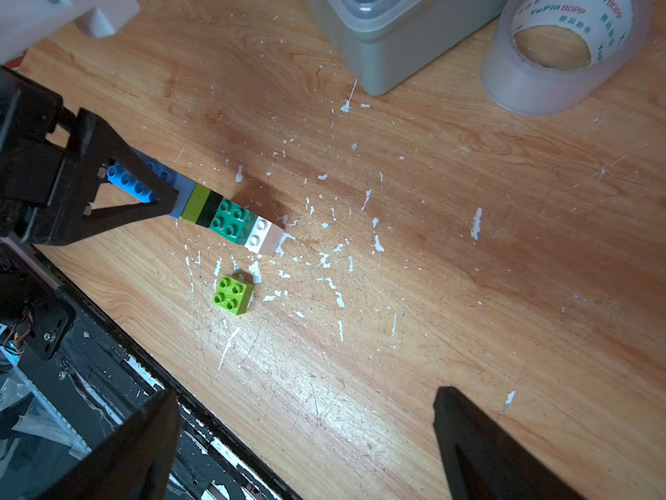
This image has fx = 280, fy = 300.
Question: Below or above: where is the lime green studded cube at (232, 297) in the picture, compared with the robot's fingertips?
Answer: above

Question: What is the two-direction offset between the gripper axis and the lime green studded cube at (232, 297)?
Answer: left by 79 mm and down by 92 mm

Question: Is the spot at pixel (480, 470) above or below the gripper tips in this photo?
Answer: below

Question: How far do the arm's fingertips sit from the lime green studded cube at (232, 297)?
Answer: 215 mm

